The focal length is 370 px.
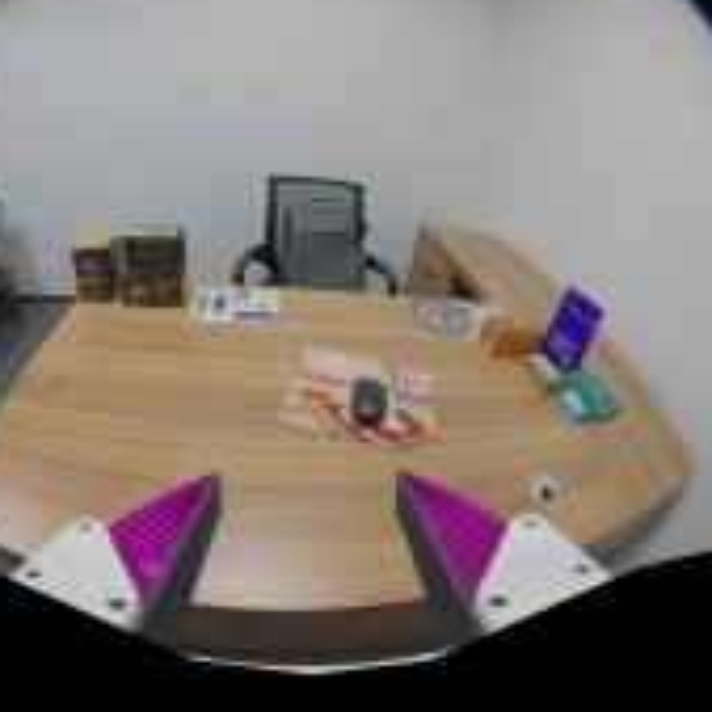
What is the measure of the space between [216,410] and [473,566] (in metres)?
0.53

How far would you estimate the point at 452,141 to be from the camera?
171.9 cm

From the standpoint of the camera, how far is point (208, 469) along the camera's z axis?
1.520 ft

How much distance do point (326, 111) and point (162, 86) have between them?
0.86 m

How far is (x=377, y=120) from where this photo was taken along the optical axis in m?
1.60

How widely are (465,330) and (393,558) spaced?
61.7 cm

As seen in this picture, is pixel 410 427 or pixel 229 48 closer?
pixel 410 427

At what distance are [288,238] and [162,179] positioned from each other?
2.875 feet

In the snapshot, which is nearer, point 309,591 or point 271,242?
point 309,591

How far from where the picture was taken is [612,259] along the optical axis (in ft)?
3.49

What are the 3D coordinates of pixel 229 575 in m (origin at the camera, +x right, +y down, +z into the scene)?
(-0.138, 0.258, 0.354)

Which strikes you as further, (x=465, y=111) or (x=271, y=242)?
(x=465, y=111)

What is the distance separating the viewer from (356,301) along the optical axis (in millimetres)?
915

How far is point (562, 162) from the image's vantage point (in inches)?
48.45

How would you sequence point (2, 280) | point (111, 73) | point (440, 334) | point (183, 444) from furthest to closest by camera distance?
1. point (2, 280)
2. point (111, 73)
3. point (440, 334)
4. point (183, 444)

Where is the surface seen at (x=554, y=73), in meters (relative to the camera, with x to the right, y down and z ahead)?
(0.963, -1.240, 1.078)

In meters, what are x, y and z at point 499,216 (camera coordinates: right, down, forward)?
(0.789, -0.729, 1.778)

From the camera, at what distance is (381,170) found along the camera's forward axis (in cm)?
177.1

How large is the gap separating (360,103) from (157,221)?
4.080 feet

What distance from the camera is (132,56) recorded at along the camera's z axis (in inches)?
42.94

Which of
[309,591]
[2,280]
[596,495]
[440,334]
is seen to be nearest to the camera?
[309,591]

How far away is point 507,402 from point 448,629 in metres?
0.69

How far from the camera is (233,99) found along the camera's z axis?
1402mm
